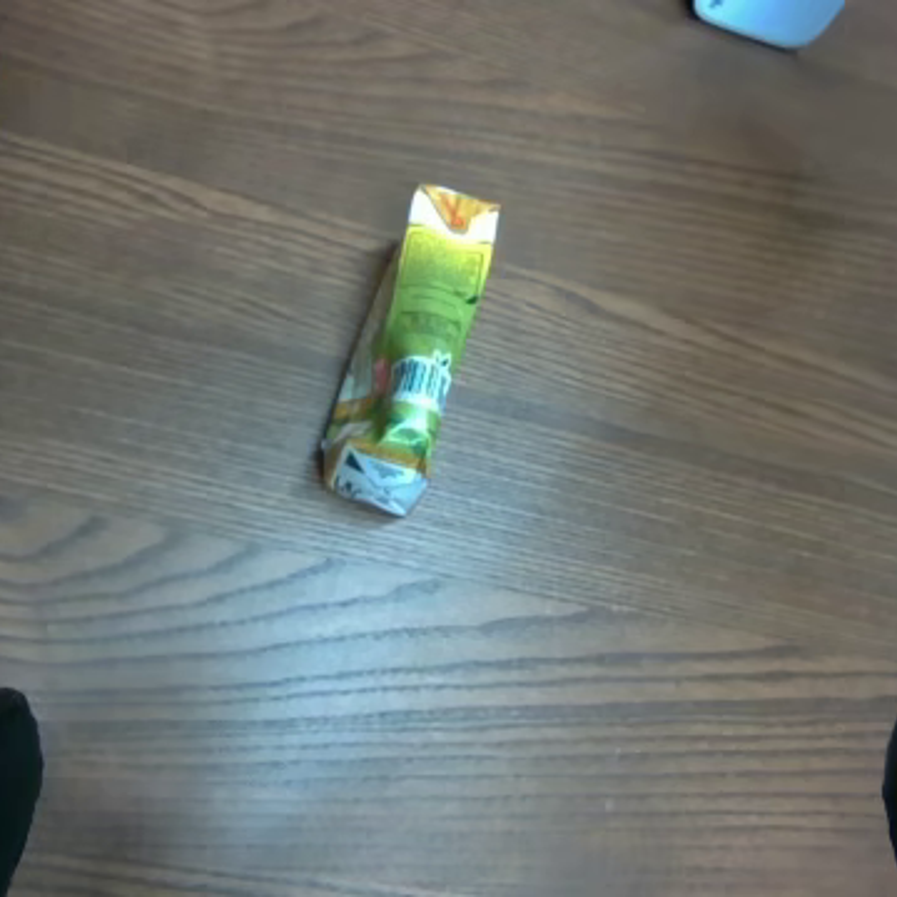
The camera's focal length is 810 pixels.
Does the green packet at (382, 434) lie on the left-hand or right-hand side of the gripper? left
Measured only along the gripper's pointing direction, how far away from the fingertips is the green packet at (382, 434) in cm? Digits only. 20.9
